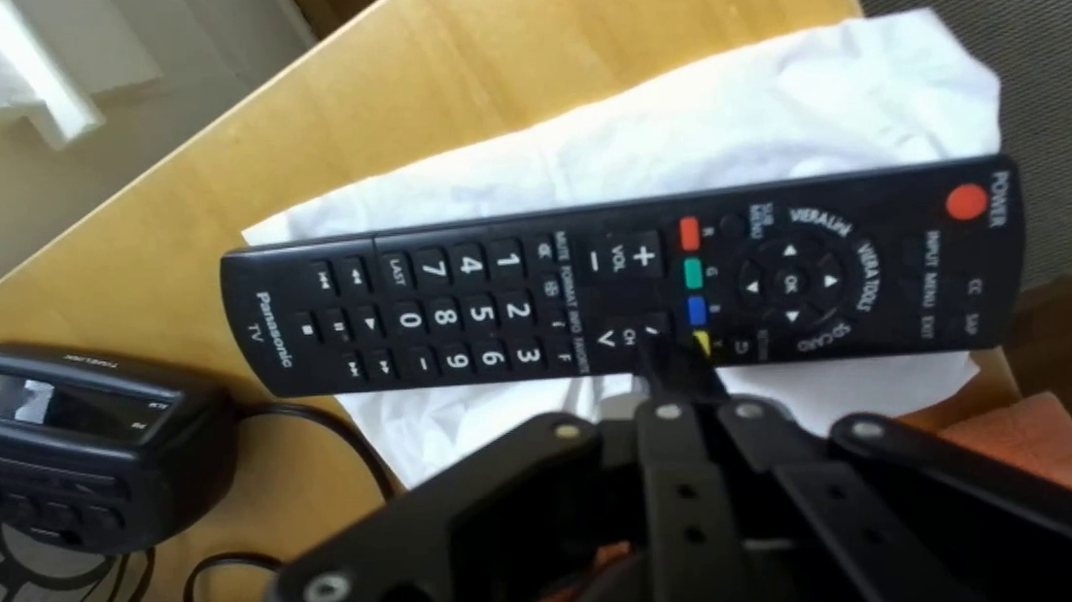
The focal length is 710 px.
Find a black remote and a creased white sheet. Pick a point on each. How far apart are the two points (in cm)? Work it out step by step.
Black remote: pixel (631, 289), depth ~ 18.9 cm
Creased white sheet: pixel (704, 140), depth ~ 18.6 cm
Gap across the image ~ 4.3 cm
Depth gap = 18.9 - 18.6 = 0.3 cm
Total distance = sqrt(gap across the image**2 + depth gap**2) = sqrt(4.3**2 + 0.3**2) = 4.3 cm
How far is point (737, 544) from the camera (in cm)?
8.8
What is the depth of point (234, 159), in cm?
21.9
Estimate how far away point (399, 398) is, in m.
0.24
